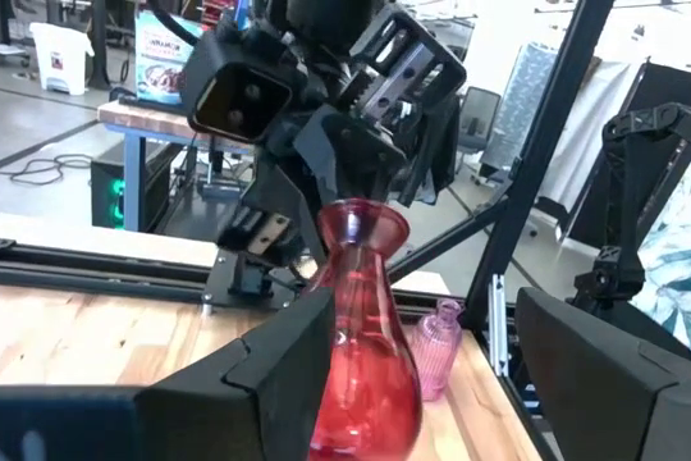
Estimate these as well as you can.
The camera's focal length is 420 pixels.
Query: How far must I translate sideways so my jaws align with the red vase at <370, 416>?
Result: 1.7 cm left
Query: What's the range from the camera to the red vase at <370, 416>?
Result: 12.5 cm
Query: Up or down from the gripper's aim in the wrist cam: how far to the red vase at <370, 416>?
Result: 3.9 cm down
